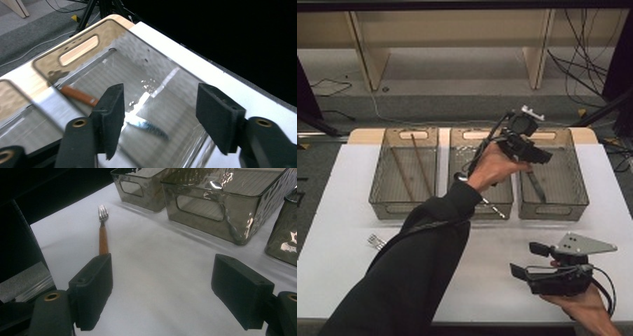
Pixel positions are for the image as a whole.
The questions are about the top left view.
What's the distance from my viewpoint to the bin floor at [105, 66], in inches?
Somewhere near 12.4 inches.
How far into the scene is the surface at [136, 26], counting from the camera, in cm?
39.8 centimetres.
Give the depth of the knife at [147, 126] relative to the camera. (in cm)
26.1 centimetres or so.
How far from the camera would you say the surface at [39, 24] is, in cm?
It's roughly 126.4 centimetres from the lens.
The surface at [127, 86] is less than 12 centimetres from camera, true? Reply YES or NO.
NO
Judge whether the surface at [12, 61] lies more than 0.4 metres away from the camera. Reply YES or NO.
YES
